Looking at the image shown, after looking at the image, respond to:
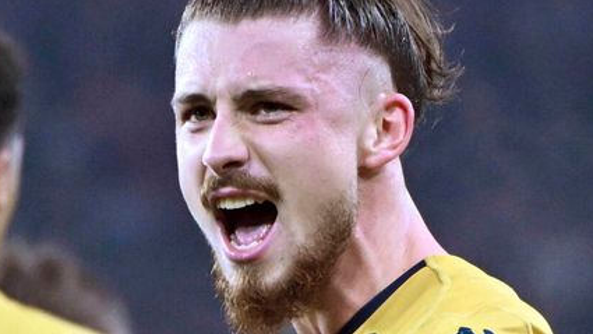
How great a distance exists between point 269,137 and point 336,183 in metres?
0.13

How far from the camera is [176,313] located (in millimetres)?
19558

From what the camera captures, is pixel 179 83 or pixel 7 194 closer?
pixel 179 83

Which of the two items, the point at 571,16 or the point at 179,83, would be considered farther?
the point at 571,16

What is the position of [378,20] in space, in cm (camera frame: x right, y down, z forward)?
(13, -23, 512)

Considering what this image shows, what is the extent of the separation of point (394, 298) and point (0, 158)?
76.7 inches

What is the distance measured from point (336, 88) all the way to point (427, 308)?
40cm

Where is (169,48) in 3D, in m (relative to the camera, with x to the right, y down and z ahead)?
(-0.78, -0.73, 20.25)

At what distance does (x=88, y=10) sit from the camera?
67.3ft

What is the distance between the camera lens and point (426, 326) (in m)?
4.56

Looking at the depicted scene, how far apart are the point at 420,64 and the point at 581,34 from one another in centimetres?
1515

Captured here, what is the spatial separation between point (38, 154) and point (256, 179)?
1478 centimetres

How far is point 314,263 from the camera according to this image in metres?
4.98

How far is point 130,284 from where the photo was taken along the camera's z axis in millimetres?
19562

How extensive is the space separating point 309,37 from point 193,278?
48.3 ft

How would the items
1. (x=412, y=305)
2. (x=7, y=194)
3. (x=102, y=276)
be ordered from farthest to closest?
(x=102, y=276) > (x=7, y=194) > (x=412, y=305)

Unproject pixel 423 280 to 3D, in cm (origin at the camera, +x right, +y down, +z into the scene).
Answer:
(19, 17, 492)

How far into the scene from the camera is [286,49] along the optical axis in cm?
494

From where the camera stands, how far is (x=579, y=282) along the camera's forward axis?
1965 centimetres

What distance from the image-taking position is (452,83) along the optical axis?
19.2 ft

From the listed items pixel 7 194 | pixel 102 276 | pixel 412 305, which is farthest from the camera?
pixel 102 276

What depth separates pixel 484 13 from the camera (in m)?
20.5
